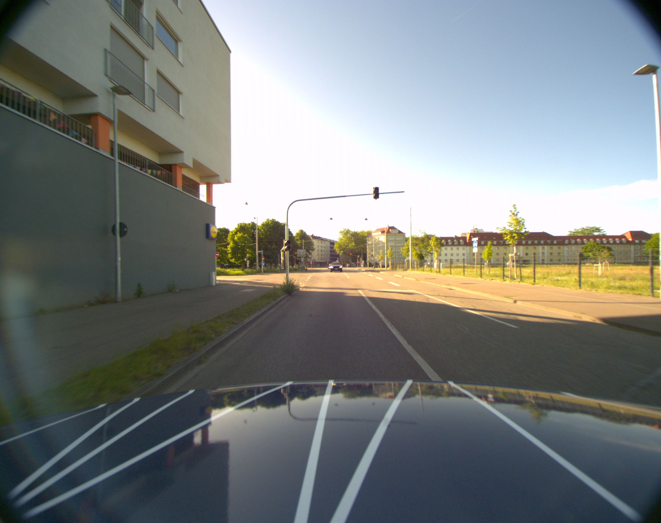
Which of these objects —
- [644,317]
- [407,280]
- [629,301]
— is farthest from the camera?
[407,280]

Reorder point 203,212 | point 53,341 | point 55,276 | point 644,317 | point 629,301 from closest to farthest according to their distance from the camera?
point 53,341 → point 644,317 → point 55,276 → point 629,301 → point 203,212

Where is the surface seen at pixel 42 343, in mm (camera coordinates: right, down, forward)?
(-5964, 1636, 4795)

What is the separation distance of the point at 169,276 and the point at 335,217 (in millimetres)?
26670

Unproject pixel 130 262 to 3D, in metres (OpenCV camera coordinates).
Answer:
(-8.48, -0.06, 9.80)

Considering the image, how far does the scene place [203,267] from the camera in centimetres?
1518

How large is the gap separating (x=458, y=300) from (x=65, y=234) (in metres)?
14.9

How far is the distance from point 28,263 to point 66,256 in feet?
3.18

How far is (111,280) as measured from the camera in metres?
8.96

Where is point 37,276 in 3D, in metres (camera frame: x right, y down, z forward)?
(-8.56, 0.37, 6.74)

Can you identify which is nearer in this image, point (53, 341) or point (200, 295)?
point (53, 341)

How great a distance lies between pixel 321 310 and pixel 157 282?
8699 mm

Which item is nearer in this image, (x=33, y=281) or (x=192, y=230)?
(x=33, y=281)

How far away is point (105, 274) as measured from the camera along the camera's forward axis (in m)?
8.73

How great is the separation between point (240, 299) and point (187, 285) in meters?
5.32

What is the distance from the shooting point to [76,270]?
25.5 feet

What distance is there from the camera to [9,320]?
20.2 ft

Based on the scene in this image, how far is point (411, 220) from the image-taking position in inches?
1459

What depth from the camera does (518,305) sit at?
913 centimetres

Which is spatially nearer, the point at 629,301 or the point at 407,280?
the point at 629,301

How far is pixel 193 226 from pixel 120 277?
5.68 meters

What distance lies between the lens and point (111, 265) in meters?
8.94

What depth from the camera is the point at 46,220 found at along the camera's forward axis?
6.96 meters
